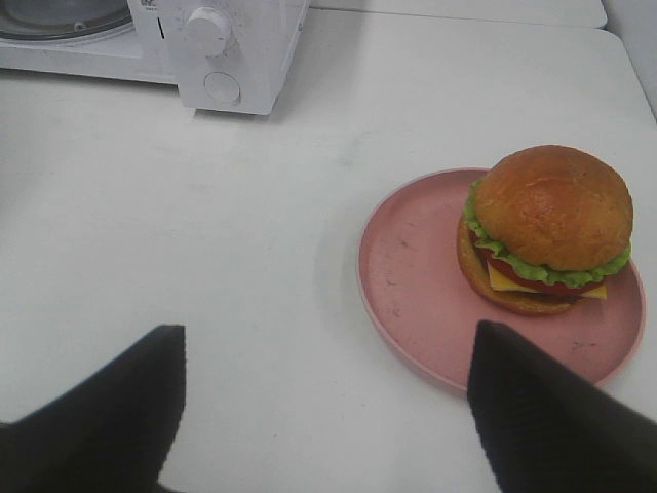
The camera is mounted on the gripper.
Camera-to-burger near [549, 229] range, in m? 0.34m
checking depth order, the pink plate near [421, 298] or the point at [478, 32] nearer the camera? the pink plate near [421, 298]
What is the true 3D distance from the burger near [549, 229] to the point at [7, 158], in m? 0.49m
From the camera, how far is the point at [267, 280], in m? 0.42m
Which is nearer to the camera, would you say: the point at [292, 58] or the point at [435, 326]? the point at [435, 326]
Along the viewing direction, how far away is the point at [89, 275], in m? 0.42m
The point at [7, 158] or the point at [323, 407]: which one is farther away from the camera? the point at [7, 158]
